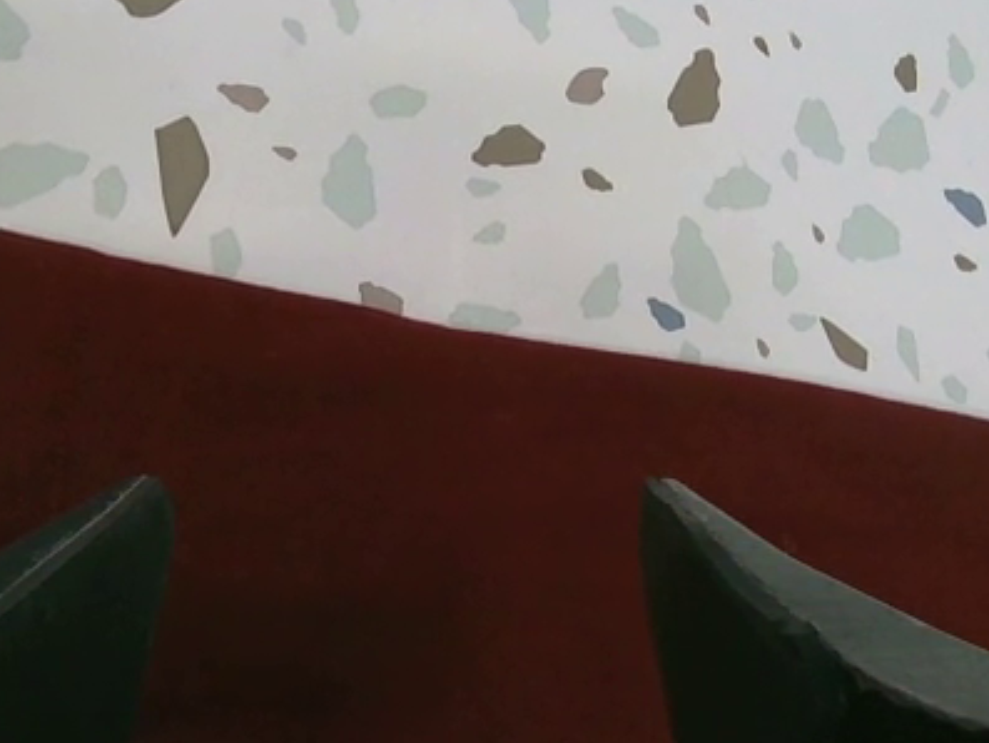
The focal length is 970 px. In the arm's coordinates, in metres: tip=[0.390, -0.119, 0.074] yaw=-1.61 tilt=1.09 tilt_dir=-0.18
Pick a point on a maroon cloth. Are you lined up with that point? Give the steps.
Maroon cloth: at (402, 729)
Where the gripper would land, going straight down: (332, 518)
Error right in the image: about 0.017 m
Error up in the image: about -0.043 m
Image right, in the arm's axes = (cos(yaw), sin(yaw)) = (cos(-1.61), sin(-1.61)) = (-0.039, -0.999)
Image up, in the arm's axes = (-sin(yaw), cos(yaw)) = (0.999, -0.039)
Move = error right * image right + error up * image up = 0.017 * (-0.039, -0.999) + (-0.043) * (0.999, -0.039) = (-0.044, -0.015) m
New position = tip + move = (0.390, -0.119) + (-0.044, -0.015) = (0.346, -0.134) m
Distance to move = sqrt((-0.044)^2 + (-0.015)^2) = 0.046 m
Lined up (within 0.02 m)? 0.046 >= 0.02, so no
